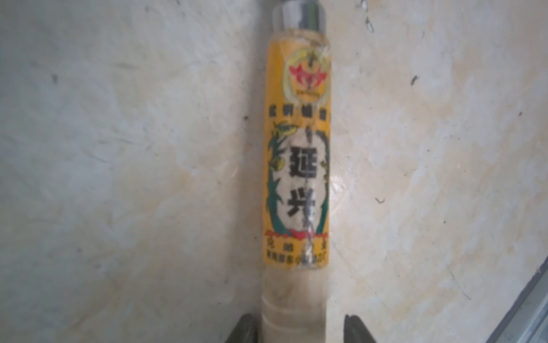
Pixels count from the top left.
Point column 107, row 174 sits 73 mm from the camera.
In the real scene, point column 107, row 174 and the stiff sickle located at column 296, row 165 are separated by 54 mm, point to point.
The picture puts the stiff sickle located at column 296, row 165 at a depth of 70 mm.
